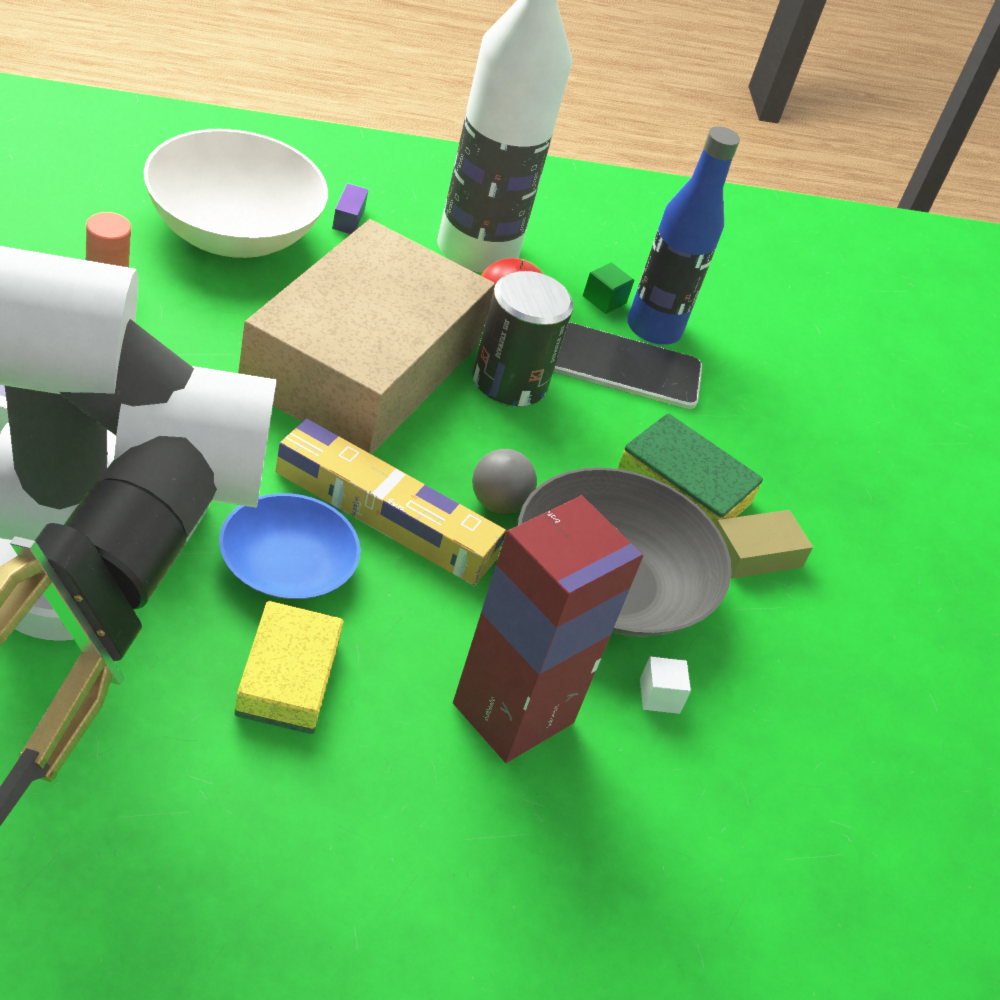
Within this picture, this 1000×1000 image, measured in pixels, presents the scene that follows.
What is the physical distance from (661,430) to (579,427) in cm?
8.0

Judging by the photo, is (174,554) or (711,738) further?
(711,738)

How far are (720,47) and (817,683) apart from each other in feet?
8.186

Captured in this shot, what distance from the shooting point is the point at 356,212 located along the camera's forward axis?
62.42 inches

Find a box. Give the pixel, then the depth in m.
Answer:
[390, 501], 1.294 m

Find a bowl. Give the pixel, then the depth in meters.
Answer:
[290, 546], 1.280 meters

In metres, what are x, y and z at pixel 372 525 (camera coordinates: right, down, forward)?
(-0.108, 0.022, 1.317)

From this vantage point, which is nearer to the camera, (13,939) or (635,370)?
(13,939)

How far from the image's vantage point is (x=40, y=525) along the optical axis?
1.096 m

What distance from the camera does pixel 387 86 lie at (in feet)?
10.110

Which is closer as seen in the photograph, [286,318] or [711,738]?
[711,738]

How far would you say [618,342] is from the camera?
155.6cm

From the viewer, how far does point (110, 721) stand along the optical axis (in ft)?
3.711

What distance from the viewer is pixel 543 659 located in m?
1.090

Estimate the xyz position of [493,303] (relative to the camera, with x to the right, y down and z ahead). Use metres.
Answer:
(-0.006, -0.179, 1.411)

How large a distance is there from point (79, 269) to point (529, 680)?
42.3cm

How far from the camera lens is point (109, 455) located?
3.627 feet

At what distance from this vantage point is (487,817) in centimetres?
114.2

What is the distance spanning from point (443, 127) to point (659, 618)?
6.297 feet
